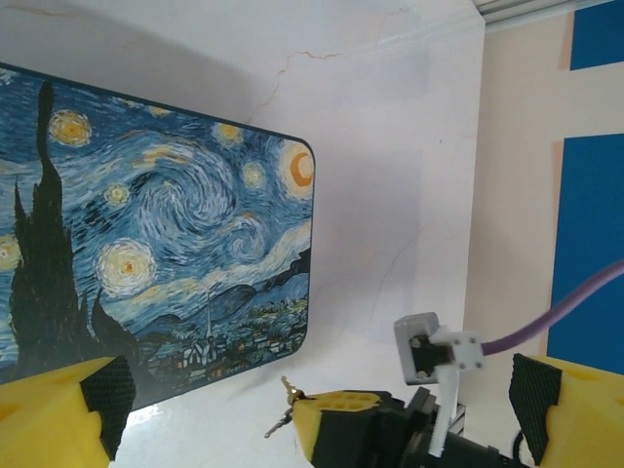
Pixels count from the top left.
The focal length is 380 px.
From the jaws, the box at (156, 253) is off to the left as seen in the photo.
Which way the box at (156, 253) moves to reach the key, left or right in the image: right.
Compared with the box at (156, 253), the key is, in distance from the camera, farther.
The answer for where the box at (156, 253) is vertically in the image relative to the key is up.
